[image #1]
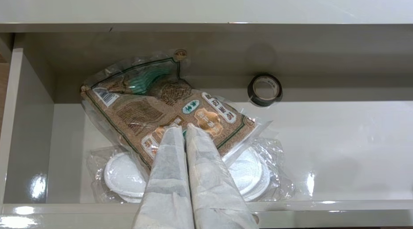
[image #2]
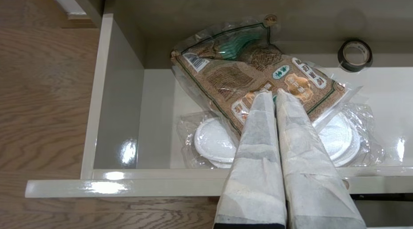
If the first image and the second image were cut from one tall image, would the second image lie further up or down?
down
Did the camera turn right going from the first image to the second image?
no
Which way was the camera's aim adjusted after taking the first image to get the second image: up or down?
down
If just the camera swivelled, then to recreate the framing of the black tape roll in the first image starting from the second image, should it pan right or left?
right
